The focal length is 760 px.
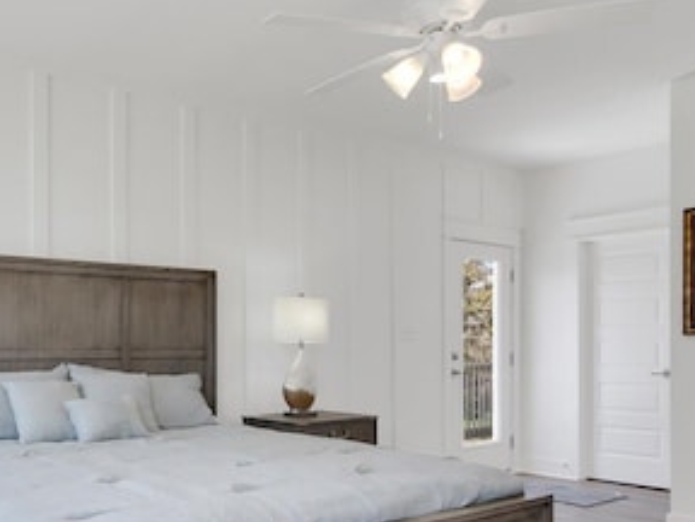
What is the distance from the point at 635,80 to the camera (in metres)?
5.20

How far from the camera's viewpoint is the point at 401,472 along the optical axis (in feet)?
9.10

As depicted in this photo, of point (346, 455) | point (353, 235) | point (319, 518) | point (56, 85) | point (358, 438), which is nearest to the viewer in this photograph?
point (319, 518)

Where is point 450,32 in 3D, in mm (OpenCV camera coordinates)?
(343, -820, 3006)

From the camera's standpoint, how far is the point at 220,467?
274 cm

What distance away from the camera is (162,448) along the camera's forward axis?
320 cm

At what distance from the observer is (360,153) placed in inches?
235

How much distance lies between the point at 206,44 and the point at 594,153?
13.3ft

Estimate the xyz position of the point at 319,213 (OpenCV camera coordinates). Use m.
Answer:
(-0.23, -0.33, 5.62)

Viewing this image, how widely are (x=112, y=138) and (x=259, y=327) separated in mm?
1593

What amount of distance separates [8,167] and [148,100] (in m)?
1.07

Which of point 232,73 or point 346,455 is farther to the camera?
point 232,73

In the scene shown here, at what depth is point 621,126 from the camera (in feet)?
20.4

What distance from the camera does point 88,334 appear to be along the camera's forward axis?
160 inches

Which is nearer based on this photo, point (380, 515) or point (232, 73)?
point (380, 515)

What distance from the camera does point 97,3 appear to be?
3.49 metres

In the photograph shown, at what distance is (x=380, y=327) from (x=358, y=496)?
3.55 metres

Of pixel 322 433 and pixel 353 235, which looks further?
pixel 353 235

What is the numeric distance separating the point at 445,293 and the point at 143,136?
10.1 feet

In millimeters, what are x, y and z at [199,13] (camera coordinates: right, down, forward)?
(-725, -1180, 3698)

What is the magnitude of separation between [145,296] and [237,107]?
1.47 meters

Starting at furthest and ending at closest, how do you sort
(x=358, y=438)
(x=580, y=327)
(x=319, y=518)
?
(x=580, y=327), (x=358, y=438), (x=319, y=518)

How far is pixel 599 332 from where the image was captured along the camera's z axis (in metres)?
7.20
